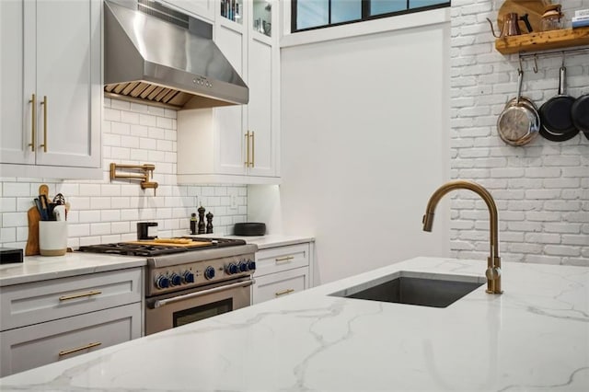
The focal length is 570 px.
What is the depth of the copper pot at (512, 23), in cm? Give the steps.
Endpoints: (490, 30), (530, 22)
Physical size: about 26.8 cm
Size in the image = sqrt((530 - 490)^2 + (30 - 22)^2) = 41 px
Distance from the camera = focal length * physical size / size in the image = 570 * 26.8 / 41 = 372.6 cm
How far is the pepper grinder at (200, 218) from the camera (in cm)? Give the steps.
Endpoints: (201, 206), (201, 234)
Physical size: about 21.7 cm
Size in the image = 234 - 206 = 28 px
Distance from the camera = focal length * physical size / size in the image = 570 * 21.7 / 28 = 441.8 cm
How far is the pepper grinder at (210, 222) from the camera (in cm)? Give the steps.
Endpoints: (209, 211), (209, 233)
Physical size: about 17.4 cm
Size in the image = 233 - 211 = 22 px
Distance from the camera = focal length * physical size / size in the image = 570 * 17.4 / 22 = 450.8 cm
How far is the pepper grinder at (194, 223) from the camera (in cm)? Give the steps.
Endpoints: (193, 212), (193, 234)
Physical size: about 16.8 cm
Size in the image = 234 - 212 = 22 px
Distance from the camera = focal length * physical size / size in the image = 570 * 16.8 / 22 = 435.3 cm
